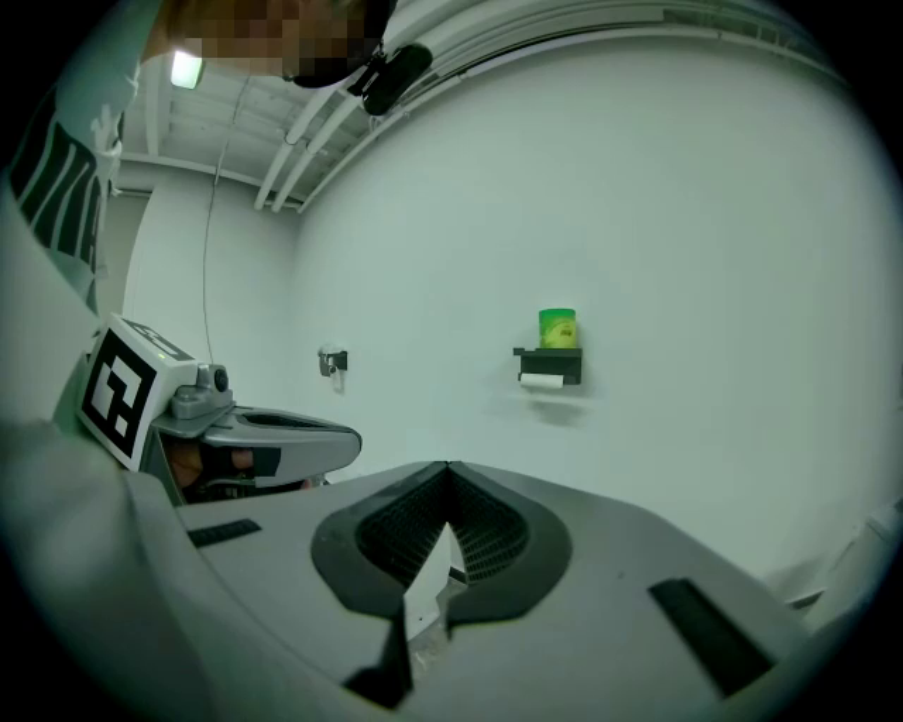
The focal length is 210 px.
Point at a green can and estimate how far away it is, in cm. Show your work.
Position in the image: (559, 327)
Opposite edges: (539, 329), (576, 329)
Apparent size = 576 - 539 = 37 px
Actual size ≈ 8.8 cm
Depth = focal length · actual size / apparent size = 210 · 8.8 / 37 = 49.9 cm
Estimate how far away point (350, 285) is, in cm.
114.0
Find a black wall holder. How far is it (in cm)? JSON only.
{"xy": [549, 368], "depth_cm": 51.1}
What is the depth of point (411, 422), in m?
0.852
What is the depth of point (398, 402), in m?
0.894
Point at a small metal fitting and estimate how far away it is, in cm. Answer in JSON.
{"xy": [332, 360], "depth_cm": 114.6}
